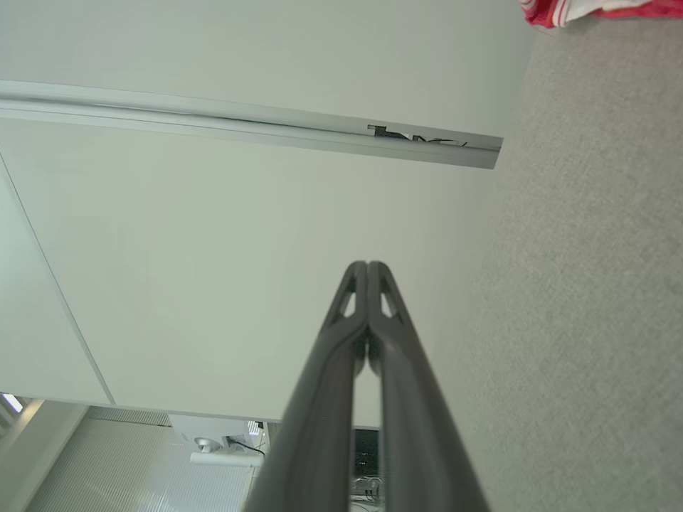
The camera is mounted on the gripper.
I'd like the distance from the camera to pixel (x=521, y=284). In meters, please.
0.271
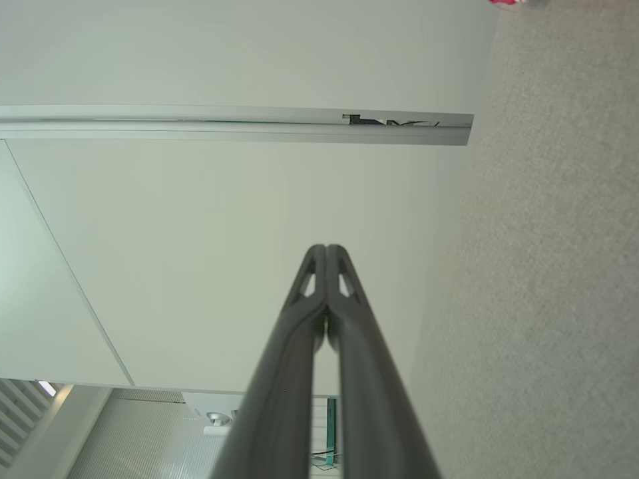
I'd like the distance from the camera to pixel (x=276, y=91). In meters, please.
0.623
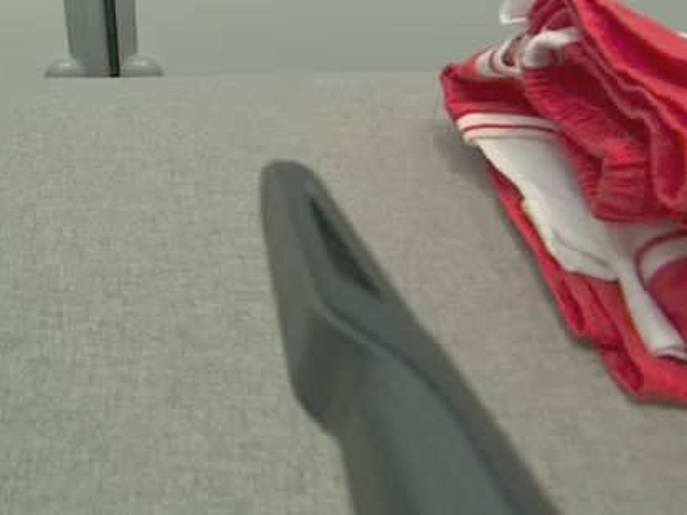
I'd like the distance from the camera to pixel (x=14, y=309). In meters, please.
0.263
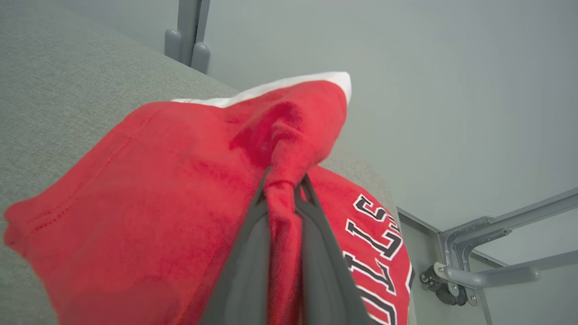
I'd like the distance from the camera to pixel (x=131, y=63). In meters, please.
0.233
